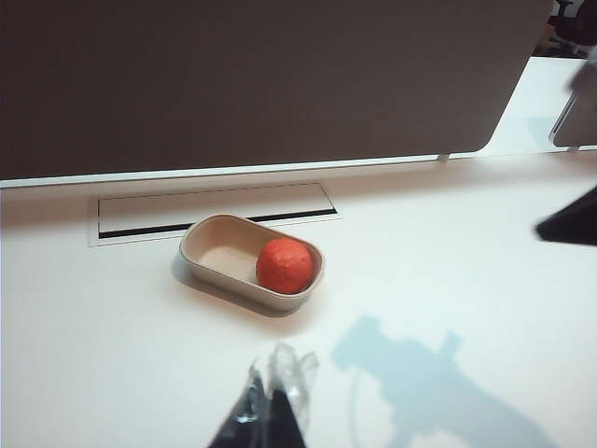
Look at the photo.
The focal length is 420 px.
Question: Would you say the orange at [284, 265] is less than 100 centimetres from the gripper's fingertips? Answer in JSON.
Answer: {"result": true}

